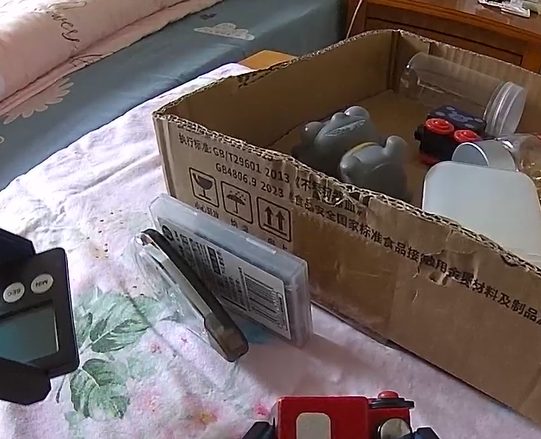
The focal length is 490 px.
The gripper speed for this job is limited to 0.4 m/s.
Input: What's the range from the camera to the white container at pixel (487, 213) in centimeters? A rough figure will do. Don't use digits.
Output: Twenty-one centimetres.
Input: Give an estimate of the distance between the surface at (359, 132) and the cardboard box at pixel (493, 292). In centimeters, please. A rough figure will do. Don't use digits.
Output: Fourteen centimetres.
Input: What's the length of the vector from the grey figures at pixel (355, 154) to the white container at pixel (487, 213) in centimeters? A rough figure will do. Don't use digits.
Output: Eight centimetres.
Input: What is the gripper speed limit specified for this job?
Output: The gripper speed limit is 0.4 m/s.
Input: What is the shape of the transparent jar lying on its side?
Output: Cylindrical
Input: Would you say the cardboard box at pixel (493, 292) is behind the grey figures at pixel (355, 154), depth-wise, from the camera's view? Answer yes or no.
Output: No.
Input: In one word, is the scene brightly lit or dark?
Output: Bright
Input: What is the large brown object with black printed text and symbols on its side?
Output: It is an open cardboard box.
